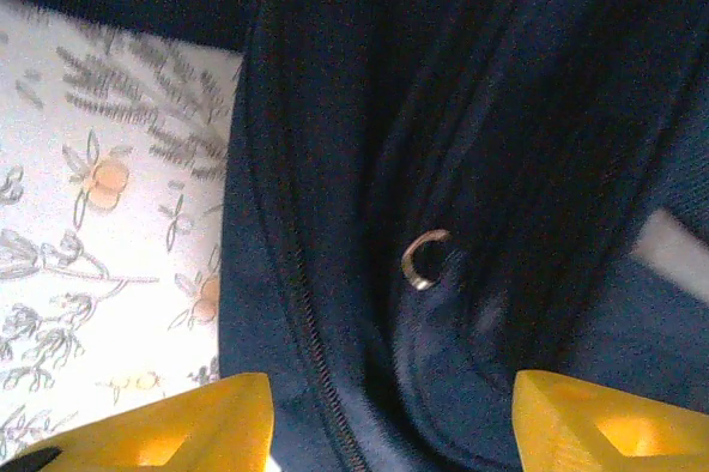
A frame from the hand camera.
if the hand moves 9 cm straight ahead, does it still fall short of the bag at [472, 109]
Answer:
No.
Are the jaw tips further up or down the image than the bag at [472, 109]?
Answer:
Down.
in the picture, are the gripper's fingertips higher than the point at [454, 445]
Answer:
Yes.
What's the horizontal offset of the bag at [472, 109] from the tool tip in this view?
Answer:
1.8 cm right.
